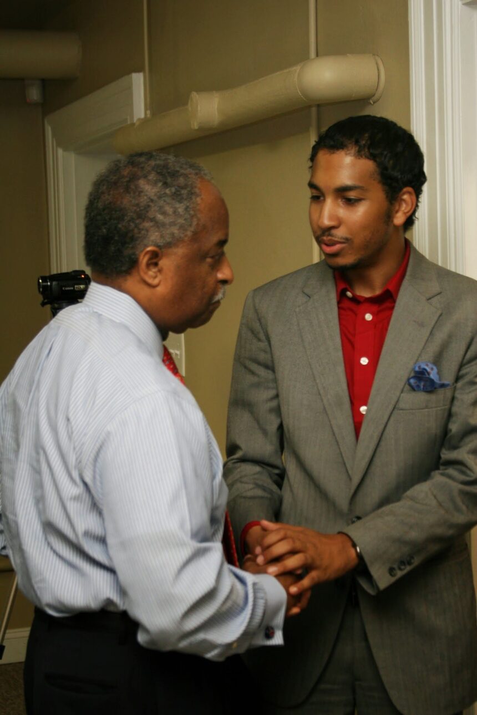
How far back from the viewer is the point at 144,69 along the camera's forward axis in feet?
12.1

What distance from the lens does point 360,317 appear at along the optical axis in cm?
191

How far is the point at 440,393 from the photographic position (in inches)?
69.7

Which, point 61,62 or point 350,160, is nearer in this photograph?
point 350,160

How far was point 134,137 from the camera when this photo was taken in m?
3.35

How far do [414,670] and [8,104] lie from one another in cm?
406

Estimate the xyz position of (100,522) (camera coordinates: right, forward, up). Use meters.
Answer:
(-0.20, 1.29, -0.24)

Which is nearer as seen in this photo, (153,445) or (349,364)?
(153,445)

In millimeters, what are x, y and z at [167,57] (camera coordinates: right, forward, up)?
(-283, 3531, 1195)

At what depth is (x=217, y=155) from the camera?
10.6 ft

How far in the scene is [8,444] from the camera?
1444mm

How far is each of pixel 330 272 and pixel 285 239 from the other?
886 millimetres

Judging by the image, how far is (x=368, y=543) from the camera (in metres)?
1.69

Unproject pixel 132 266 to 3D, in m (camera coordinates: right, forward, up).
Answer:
(-0.17, 1.39, 0.14)

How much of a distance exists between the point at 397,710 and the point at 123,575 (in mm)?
821

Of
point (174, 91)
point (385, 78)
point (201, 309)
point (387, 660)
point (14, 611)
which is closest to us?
point (201, 309)

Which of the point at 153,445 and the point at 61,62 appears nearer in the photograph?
the point at 153,445

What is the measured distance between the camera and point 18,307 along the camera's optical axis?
4.95m

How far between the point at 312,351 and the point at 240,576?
0.65m

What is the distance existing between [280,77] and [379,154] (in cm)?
70

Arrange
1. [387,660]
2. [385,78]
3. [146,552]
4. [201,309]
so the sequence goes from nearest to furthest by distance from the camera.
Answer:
[146,552] < [201,309] < [387,660] < [385,78]

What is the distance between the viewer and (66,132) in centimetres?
451

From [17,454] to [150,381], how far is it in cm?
31
